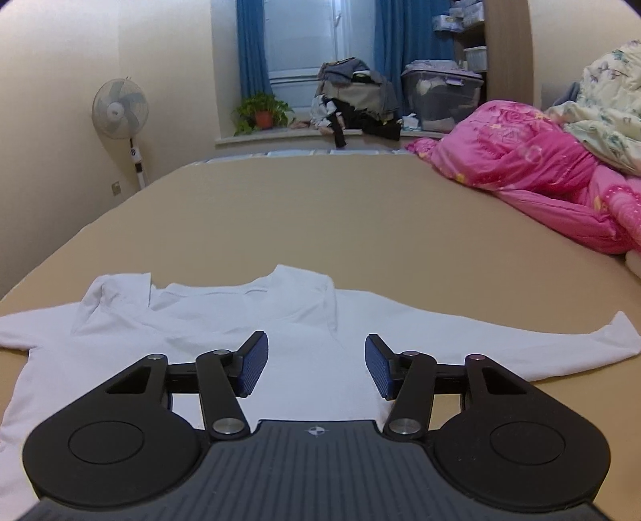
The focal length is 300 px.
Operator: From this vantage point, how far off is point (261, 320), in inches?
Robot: roughly 15.0 inches
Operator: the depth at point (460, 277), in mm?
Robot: roughly 448 millimeters
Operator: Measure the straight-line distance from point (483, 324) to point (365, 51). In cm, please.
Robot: roughly 261.8 centimeters
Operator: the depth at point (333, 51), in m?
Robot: roughly 2.139 meters
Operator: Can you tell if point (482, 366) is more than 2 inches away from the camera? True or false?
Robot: true
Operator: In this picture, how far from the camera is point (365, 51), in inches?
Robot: roughly 82.4 inches
